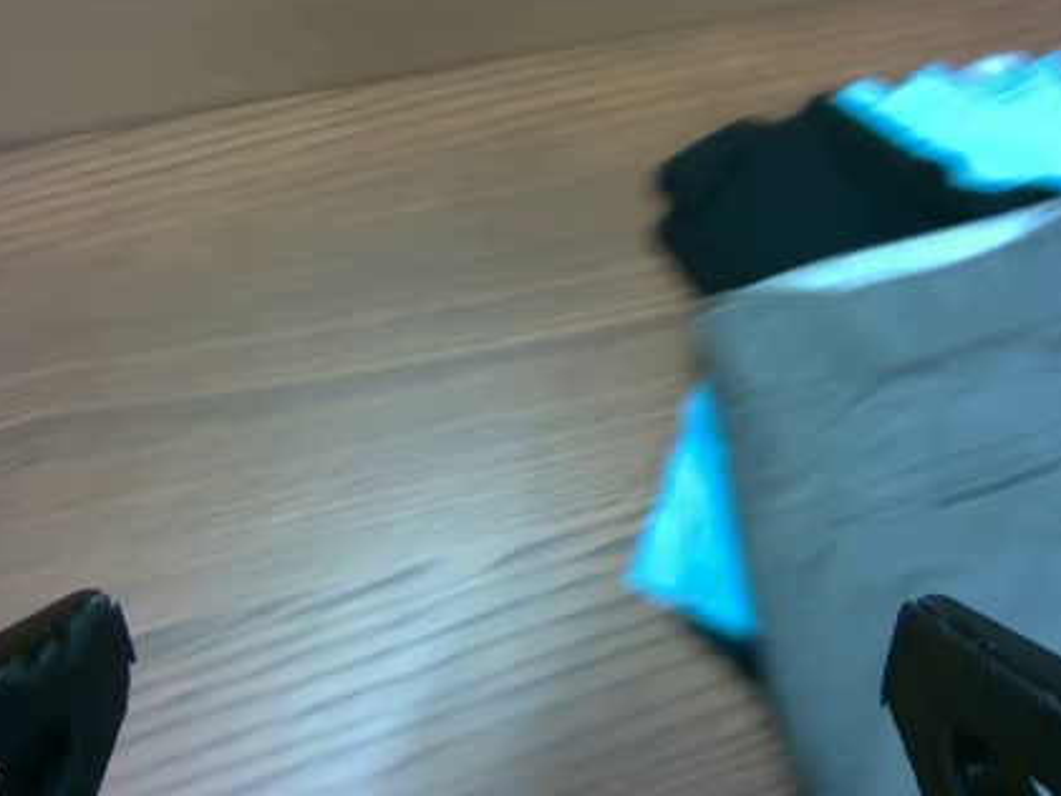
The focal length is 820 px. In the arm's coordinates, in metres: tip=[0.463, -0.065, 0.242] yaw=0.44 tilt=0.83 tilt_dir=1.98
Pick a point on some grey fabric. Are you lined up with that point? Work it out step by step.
Grey fabric: at (1026, 442)
Going straight down, the gripper lands at: (485, 672)
Gap right in the image: about 0.214 m
Gap up in the image: about 0.085 m
Image right, in the arm's axes = (cos(yaw), sin(yaw)) = (cos(0.44), sin(0.44)) = (0.905, 0.426)
Image up, in the arm's axes = (-sin(yaw), cos(yaw)) = (-0.426, 0.905)
Move = gap right * image right + gap up * image up = 0.214 * (0.905, 0.426) + 0.085 * (-0.426, 0.905) = (0.157, 0.168) m
New position = tip + move = (0.463, -0.065) + (0.157, 0.168) = (0.620, 0.103) m
Distance to move = sqrt(0.157^2 + 0.168^2) = 0.230 m
Lined up (within 0.02 m)? 0.230 >= 0.02, so no
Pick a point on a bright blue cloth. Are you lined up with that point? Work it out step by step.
Bright blue cloth: at (1009, 119)
Going straight down, the gripper lands at: (485, 672)
Gap right in the image: about 0.252 m
Gap up in the image: about 0.252 m
Image right, in the arm's axes = (cos(yaw), sin(yaw)) = (cos(0.44), sin(0.44)) = (0.905, 0.426)
Image up, in the arm's axes = (-sin(yaw), cos(yaw)) = (-0.426, 0.905)
Move = gap right * image right + gap up * image up = 0.252 * (0.905, 0.426) + 0.252 * (-0.426, 0.905) = (0.121, 0.335) m
New position = tip + move = (0.463, -0.065) + (0.121, 0.335) = (0.584, 0.270) m
Distance to move = sqrt(0.121^2 + 0.335^2) = 0.356 m
Lined up (within 0.02 m)? 0.356 >= 0.02, so no
